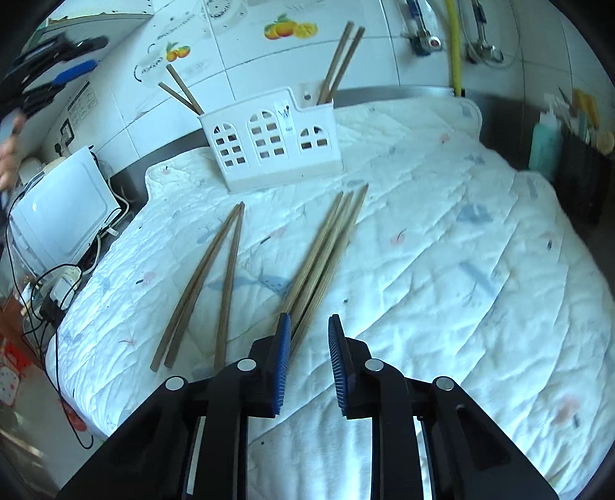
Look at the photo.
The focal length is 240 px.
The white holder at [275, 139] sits 294mm from the camera.
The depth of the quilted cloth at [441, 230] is 198mm.
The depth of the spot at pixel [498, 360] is 104mm.
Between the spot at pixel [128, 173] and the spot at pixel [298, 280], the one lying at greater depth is the spot at pixel [128, 173].
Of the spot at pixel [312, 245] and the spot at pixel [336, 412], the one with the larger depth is the spot at pixel [312, 245].
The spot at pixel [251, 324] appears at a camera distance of 175mm.
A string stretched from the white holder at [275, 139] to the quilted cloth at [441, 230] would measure 240mm.
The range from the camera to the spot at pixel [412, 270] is 175mm.
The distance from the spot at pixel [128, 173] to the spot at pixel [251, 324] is 657mm.
